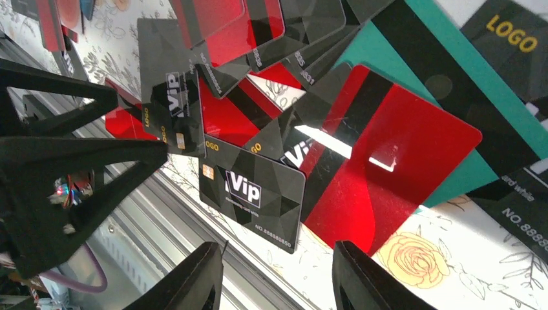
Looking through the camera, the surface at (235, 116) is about 0.16 meters away.
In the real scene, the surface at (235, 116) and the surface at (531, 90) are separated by 0.13 meters, point to point.
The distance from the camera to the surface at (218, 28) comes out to 0.15 meters.
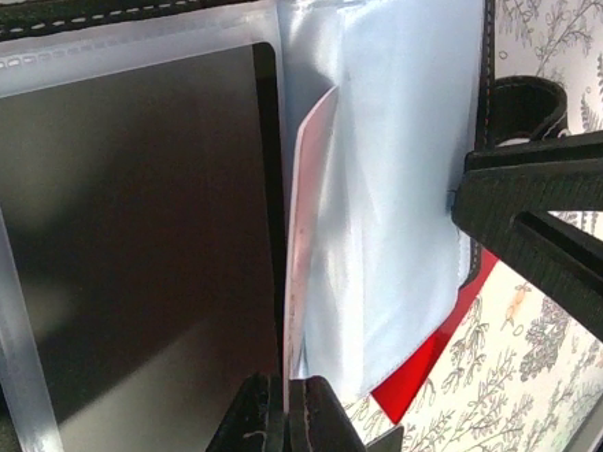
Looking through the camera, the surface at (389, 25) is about 0.12 meters away.
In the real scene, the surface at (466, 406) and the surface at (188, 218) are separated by 0.17 meters, point to point.
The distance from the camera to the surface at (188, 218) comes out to 0.10 meters.
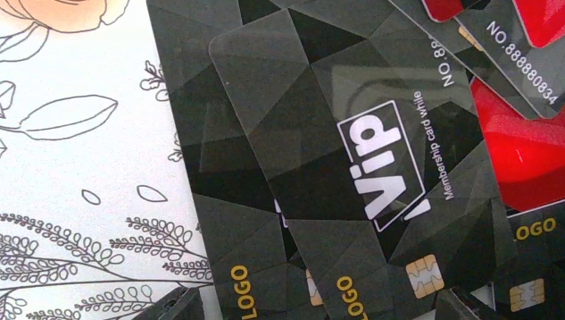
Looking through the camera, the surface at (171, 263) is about 0.10 meters away.
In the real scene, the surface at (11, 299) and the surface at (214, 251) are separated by 0.05 meters, point to point.
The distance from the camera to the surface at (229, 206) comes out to 0.09 meters.
